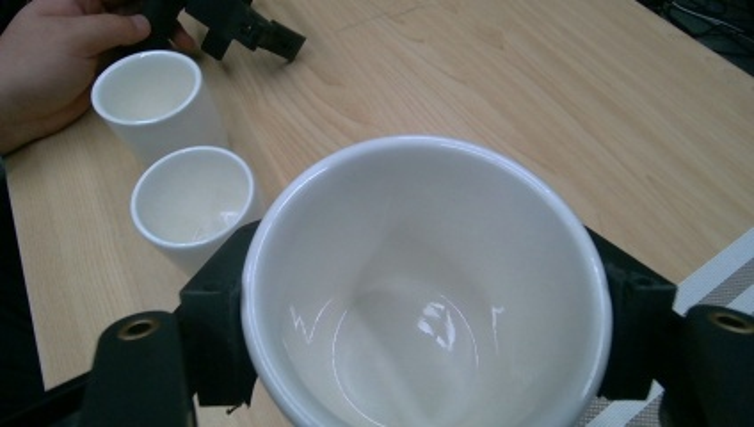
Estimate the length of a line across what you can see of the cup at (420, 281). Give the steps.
Physical span ≈ 6.8 cm
Endpoints: (242, 281), (607, 281)
Span in the image = 607 - 242 = 365 px
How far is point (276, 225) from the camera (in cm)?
7.8
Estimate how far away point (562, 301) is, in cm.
7.7
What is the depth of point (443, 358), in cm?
9.7
